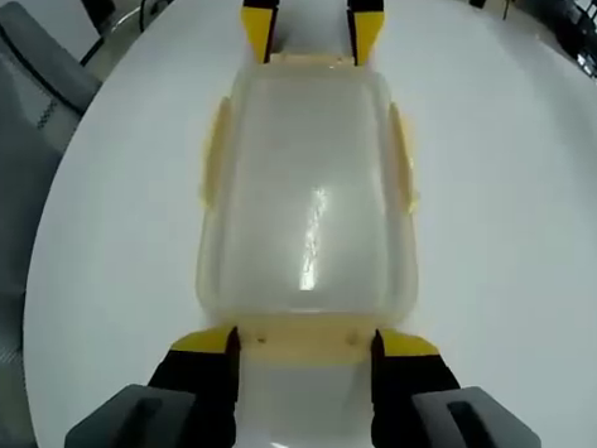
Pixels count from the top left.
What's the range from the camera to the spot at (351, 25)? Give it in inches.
5.6 inches.
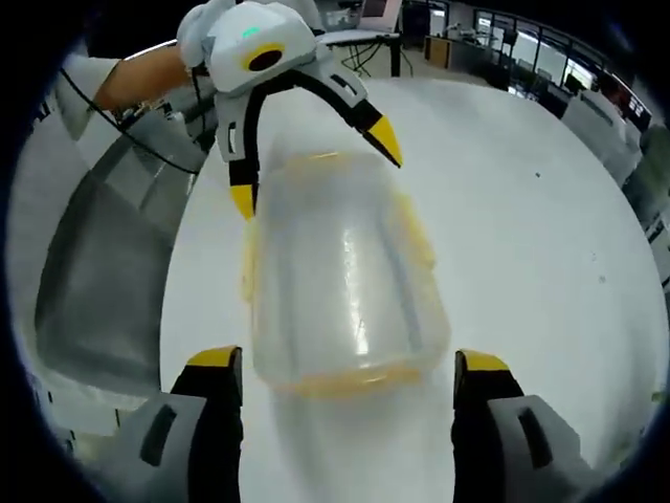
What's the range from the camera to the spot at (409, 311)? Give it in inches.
7.2 inches.
